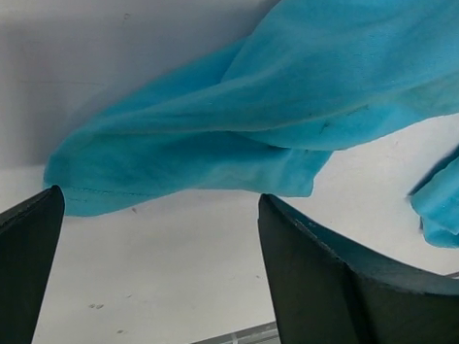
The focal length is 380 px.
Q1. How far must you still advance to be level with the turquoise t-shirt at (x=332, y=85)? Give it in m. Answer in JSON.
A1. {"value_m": 0.015}

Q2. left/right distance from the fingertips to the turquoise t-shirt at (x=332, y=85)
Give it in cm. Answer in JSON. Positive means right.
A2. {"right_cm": 5.7}

